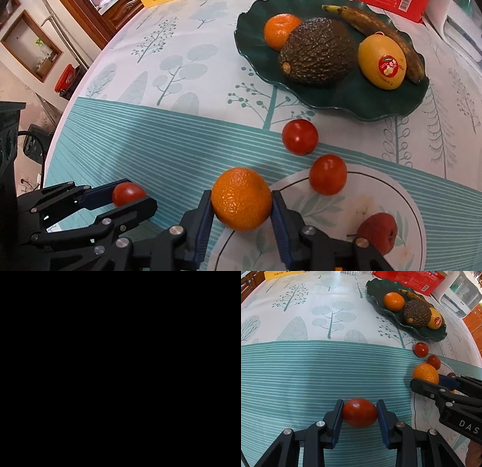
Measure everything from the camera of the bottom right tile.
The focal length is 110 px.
Q1. What's the range from the camera to the red tomato at x=360, y=412? Answer in millimetres. Just the number.
A1. 97

Q2. Is pixel x=393, y=360 out past 70 millimetres from the camera? Yes or no?
A2. yes

Q3. Pixel x=353, y=366 and pixel x=437, y=310: which is further from the camera?
A3. pixel x=437, y=310

